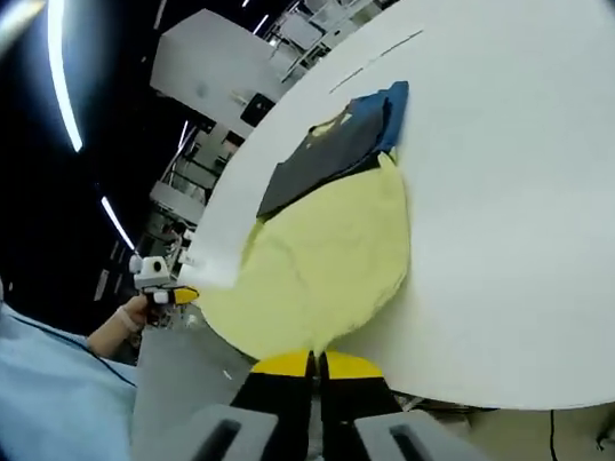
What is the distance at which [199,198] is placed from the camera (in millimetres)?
5632

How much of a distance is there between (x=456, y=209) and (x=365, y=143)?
0.160 m

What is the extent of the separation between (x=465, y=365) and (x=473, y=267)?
6.2 centimetres

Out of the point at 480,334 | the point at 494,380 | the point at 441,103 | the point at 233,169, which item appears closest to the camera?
the point at 494,380

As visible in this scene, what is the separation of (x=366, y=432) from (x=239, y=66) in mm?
3094

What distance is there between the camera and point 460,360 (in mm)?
105

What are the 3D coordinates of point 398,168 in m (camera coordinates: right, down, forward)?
(0.091, -0.062, 0.225)

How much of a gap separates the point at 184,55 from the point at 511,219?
128.81 inches

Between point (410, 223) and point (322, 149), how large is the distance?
0.238 m

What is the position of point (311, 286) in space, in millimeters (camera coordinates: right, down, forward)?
(3, 48, 201)

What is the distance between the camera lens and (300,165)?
0.419 meters

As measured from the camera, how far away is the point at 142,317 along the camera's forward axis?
40.8 cm

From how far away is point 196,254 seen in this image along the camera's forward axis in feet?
3.687

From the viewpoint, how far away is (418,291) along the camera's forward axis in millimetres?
153

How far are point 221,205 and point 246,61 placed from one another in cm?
230.3

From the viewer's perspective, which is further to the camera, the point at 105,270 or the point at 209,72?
the point at 105,270

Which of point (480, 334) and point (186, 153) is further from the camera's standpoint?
point (186, 153)

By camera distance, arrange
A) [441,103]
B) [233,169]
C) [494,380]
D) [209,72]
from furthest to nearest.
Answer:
[209,72], [233,169], [441,103], [494,380]

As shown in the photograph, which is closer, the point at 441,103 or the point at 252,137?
the point at 441,103

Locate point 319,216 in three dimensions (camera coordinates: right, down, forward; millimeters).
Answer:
(12, -14, 250)

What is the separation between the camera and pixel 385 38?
44.6cm

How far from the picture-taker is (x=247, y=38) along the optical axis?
91.60 inches

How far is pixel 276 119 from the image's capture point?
99.0 centimetres
